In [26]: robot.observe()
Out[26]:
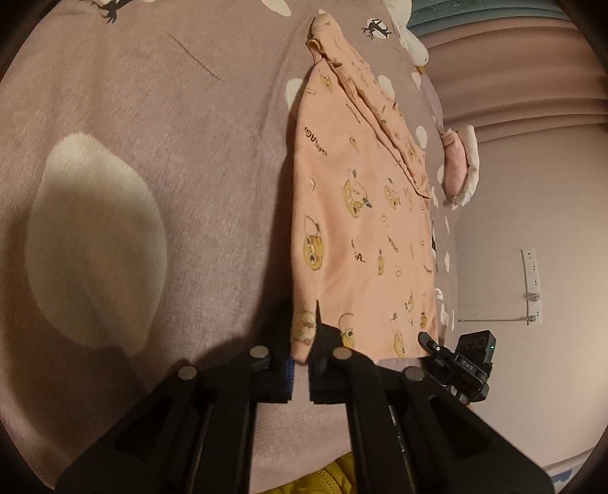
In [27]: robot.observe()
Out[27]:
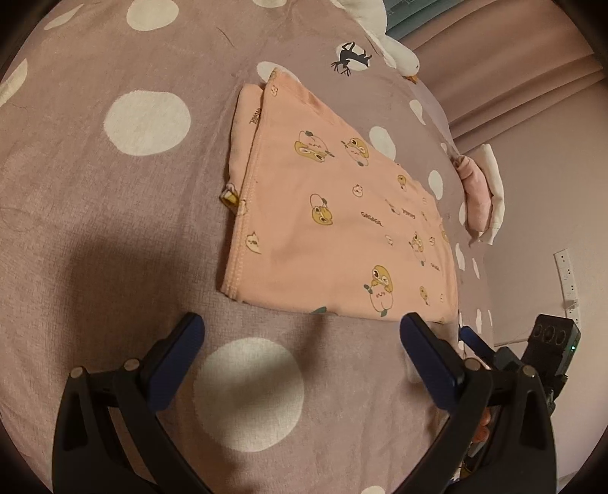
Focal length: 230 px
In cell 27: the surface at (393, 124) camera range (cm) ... 36.2
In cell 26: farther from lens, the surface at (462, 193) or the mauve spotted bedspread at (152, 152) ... surface at (462, 193)
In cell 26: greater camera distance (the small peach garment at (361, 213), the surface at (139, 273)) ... small peach garment at (361, 213)
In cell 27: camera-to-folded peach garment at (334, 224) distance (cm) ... 18.5
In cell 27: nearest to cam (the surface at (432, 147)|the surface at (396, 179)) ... surface at (396, 179)
